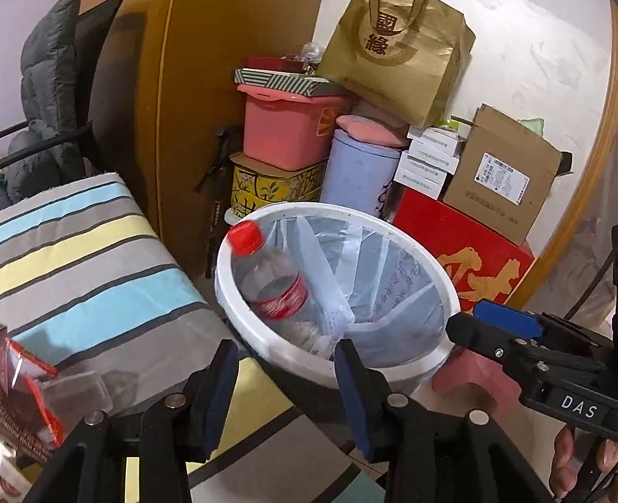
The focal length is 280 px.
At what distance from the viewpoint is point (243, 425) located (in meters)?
0.132

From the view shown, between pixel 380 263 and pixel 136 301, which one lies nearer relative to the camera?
pixel 136 301

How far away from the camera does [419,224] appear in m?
0.676

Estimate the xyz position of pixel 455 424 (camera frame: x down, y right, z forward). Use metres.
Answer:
(0.052, 0.047, 0.067)

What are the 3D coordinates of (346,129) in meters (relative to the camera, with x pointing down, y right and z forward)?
(-0.316, 0.100, 0.684)

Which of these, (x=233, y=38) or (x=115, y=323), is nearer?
(x=115, y=323)

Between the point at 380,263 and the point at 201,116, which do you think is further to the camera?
the point at 201,116

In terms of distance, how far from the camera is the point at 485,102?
59.5cm

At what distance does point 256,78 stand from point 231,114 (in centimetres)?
13.1

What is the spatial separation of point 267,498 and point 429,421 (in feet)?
0.330

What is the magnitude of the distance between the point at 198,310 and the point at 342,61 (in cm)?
61.8

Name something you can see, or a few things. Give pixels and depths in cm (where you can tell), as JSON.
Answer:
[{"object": "pink tub", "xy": [287, 130], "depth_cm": 63.6}, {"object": "white bin", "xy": [411, 367], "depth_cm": 18.3}, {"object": "clear plastic bottle", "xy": [278, 291]}, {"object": "striped bed cover", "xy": [62, 250], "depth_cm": 19.6}, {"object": "office chair", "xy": [53, 88]}]

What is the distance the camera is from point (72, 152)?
1.190ft

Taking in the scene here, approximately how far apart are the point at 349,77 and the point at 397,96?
12.3cm

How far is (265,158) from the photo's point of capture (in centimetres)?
70.7

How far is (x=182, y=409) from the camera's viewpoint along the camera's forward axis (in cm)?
6.6

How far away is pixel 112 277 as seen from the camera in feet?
0.620

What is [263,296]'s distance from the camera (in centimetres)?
26.0
